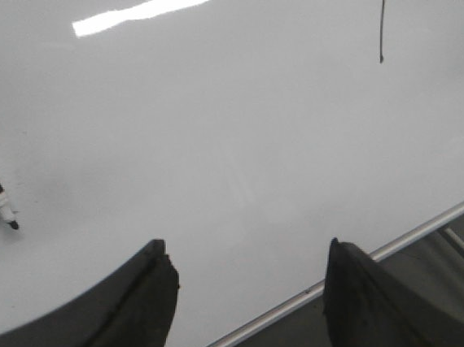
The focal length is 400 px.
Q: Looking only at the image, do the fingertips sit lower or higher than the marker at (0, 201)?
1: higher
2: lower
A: 2
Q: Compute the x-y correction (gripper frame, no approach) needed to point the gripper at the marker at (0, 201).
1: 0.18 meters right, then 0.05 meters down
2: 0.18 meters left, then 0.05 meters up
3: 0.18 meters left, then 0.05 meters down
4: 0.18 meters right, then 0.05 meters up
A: 3
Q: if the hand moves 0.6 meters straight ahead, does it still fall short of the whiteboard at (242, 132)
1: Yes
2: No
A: 2
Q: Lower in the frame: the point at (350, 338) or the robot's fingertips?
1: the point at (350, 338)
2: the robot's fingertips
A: 1
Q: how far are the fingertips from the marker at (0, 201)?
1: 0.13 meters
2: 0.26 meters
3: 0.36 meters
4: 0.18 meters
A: 2
